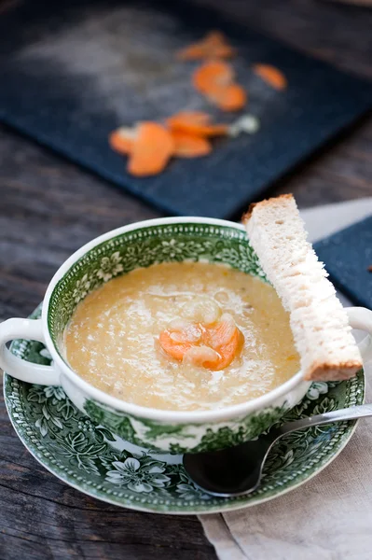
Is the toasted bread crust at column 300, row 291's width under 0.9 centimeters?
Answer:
no
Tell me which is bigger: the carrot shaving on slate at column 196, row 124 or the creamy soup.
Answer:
the creamy soup
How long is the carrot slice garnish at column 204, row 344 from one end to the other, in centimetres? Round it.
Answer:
approximately 4 centimeters
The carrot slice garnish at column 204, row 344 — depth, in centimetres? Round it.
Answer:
approximately 51 centimeters
